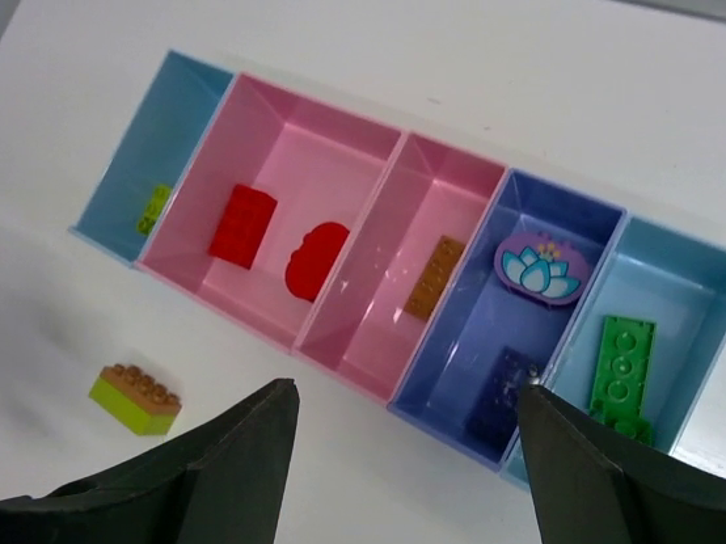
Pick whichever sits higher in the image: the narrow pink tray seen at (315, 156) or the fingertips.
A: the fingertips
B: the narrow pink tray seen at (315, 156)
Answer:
B
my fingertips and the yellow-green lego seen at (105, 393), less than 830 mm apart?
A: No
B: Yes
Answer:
B
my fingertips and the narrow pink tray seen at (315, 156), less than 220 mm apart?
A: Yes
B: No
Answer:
B
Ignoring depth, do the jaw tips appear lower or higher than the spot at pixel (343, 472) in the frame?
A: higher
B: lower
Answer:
A
